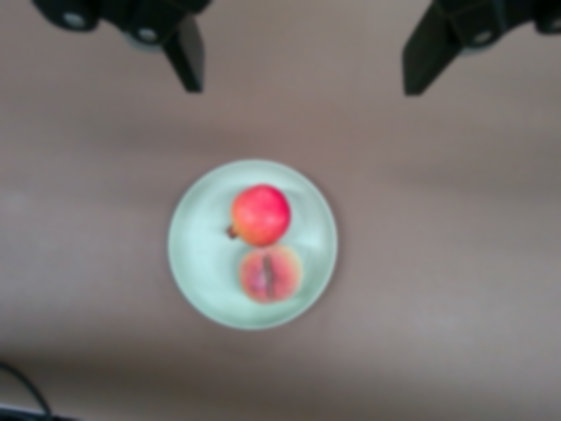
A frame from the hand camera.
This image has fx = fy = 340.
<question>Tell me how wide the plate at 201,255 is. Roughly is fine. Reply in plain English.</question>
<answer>22 centimetres, roughly.</answer>
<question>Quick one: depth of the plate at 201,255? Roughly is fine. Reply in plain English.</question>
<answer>Roughly 47 centimetres from the viewpoint.</answer>
